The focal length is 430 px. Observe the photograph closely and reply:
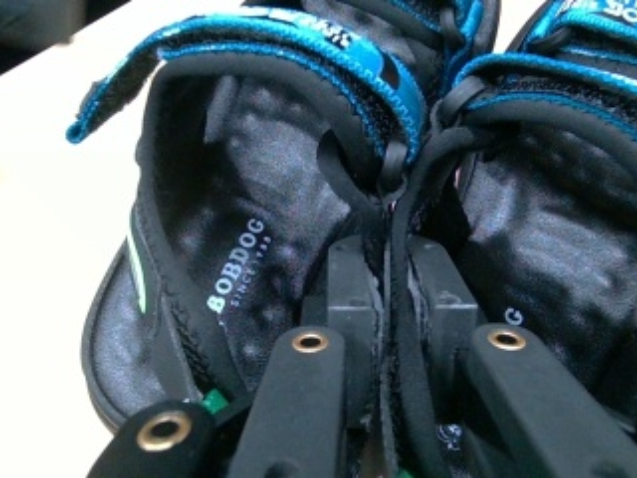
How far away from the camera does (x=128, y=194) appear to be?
262 millimetres

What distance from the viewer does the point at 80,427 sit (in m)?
0.200

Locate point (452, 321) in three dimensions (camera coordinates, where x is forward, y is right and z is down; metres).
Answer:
(0.075, 0.024, 0.015)

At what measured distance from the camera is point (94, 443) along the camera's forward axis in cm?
19.6

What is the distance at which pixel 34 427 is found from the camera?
205mm

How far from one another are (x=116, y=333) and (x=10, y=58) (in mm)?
309

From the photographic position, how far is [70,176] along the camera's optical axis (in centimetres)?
27.9

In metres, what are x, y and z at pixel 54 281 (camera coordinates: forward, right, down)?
(0.242, -0.142, 0.023)

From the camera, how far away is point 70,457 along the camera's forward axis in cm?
19.5

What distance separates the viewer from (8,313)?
0.238 m

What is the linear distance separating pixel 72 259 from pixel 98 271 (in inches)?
0.78

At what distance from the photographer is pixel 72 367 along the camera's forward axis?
21.6cm

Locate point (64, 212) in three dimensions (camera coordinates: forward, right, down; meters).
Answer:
(0.265, -0.149, -0.016)

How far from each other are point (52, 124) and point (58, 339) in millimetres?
161

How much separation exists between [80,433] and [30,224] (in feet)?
0.435

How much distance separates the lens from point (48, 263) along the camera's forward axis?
0.249 meters
